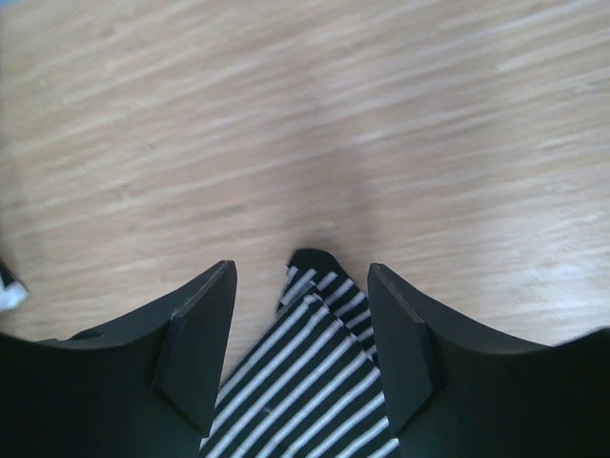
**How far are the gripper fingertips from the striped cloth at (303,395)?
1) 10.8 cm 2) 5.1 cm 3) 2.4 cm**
1

